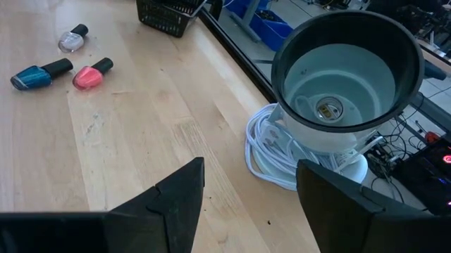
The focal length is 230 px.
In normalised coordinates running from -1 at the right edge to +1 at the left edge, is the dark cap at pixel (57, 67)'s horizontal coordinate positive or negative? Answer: positive
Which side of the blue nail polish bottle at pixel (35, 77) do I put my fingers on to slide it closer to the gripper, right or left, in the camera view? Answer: left
